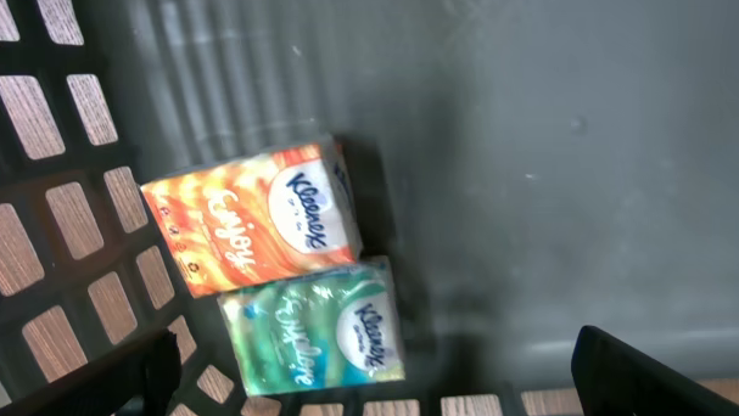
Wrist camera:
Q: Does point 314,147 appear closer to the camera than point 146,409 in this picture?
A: No
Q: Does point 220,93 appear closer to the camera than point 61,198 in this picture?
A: No
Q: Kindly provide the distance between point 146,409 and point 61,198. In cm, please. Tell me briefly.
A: Around 8.5 centimeters.
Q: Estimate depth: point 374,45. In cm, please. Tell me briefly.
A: 15.5 centimeters from the camera.
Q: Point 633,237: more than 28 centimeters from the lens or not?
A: No
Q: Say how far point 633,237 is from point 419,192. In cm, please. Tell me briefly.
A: 9.5 centimeters or so.
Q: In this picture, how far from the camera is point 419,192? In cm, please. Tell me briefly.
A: 17.1 centimeters or so.
